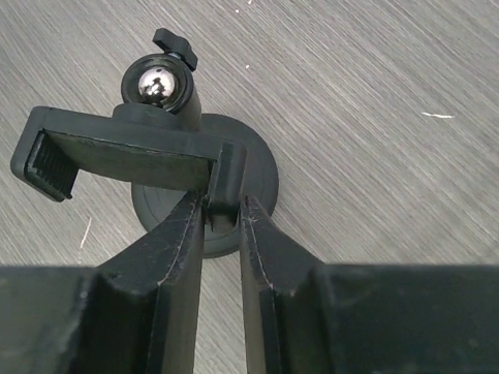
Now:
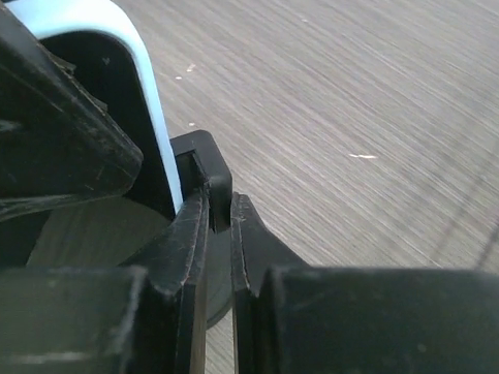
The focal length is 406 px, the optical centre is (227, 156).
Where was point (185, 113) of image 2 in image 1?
[241, 53]
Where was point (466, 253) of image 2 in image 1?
out of view
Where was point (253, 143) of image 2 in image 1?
[313, 92]
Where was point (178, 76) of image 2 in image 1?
[237, 10]
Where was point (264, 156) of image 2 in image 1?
[324, 108]
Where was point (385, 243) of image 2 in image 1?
[447, 217]
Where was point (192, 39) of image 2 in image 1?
out of view
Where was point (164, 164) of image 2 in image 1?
moved
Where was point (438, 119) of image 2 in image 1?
out of view
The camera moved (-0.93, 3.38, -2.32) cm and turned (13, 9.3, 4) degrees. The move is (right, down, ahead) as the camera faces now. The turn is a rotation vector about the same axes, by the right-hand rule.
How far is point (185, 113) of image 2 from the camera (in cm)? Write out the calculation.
In image 1: (241, 53)
Lens distortion: small
Without the rotation = (241, 53) rotated by (-13, -9.3, -4) degrees = (171, 148)
Shift in y = 148 - 113 = 35 px
Pixels from centre = 148 - 156 = -8 px
Depth = (focal length * move down - pixels from centre * move ahead) / shift = (406 * 3.38 - (-8) * (-2.32)) / 35 = (1372.28 - 18.56) / 35 = 1353.72 / 35 = 38.7 cm
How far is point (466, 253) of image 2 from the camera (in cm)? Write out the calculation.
In image 1: out of view, so can't triangulate
Depth ~ 33.1 cm
